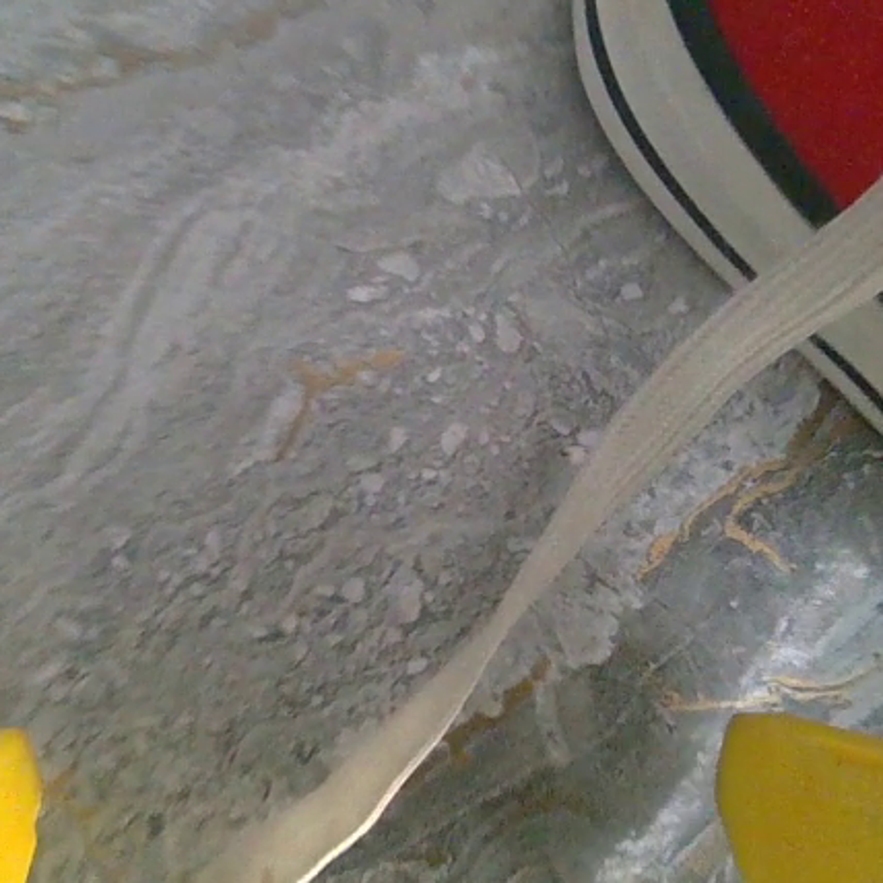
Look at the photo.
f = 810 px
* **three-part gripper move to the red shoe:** 3.9 centimetres right, 7.1 centimetres up, 2.2 centimetres forward
